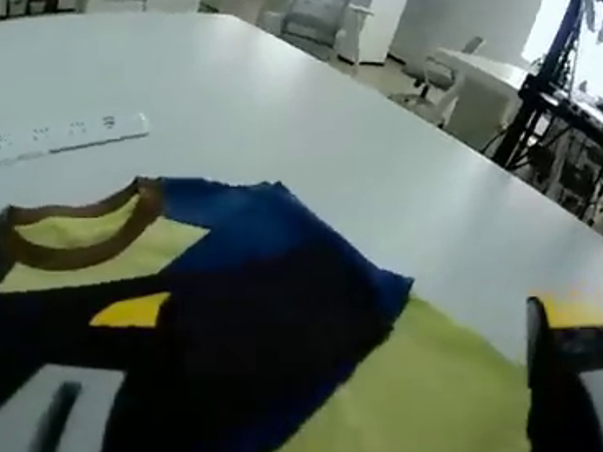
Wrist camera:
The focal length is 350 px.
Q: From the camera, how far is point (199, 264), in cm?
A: roughly 21.3cm
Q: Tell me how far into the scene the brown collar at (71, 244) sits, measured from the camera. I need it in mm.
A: roughly 190mm
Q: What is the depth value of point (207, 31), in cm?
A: roughly 64.3cm
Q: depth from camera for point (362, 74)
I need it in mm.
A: roughly 3434mm
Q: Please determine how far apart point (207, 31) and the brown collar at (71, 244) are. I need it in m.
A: roughly 0.623m
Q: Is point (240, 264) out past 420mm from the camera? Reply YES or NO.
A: NO
